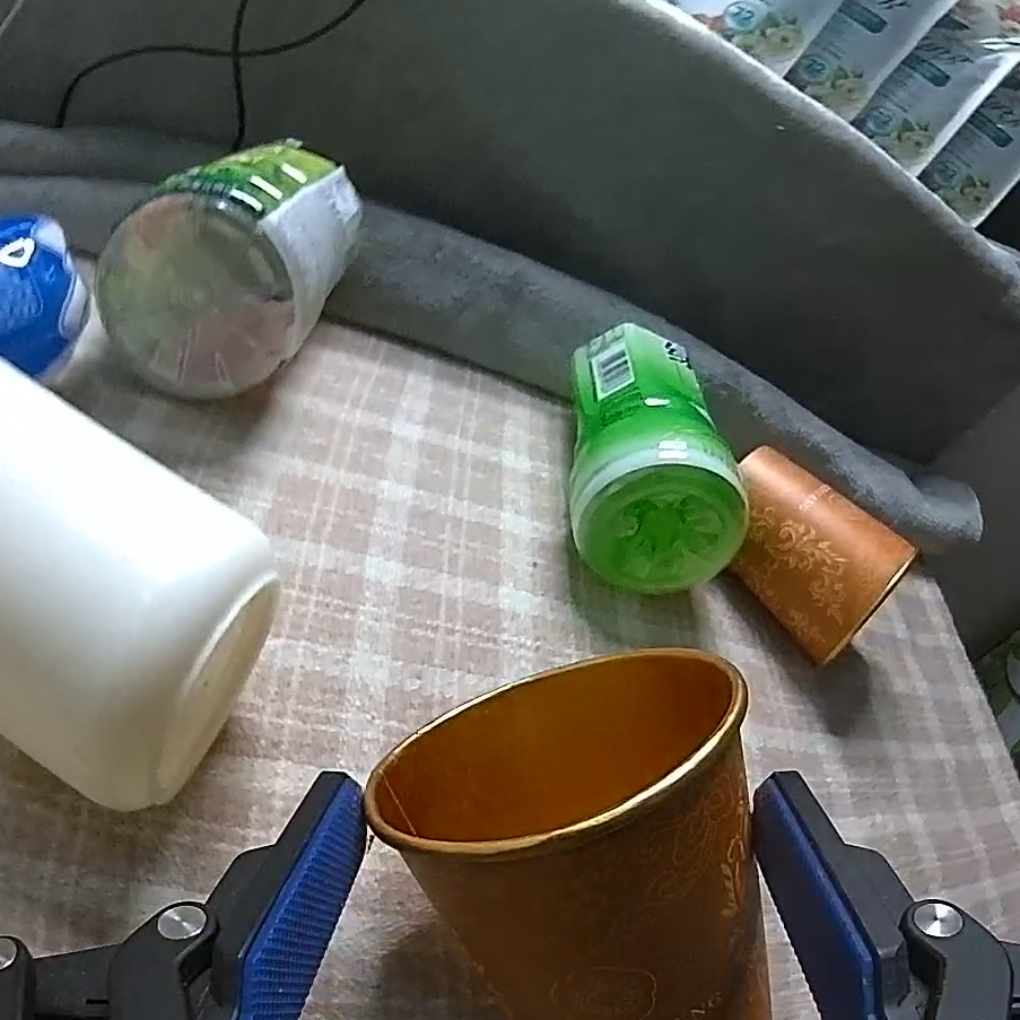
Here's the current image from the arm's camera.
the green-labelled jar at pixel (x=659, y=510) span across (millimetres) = 58
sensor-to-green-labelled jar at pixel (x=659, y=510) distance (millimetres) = 238
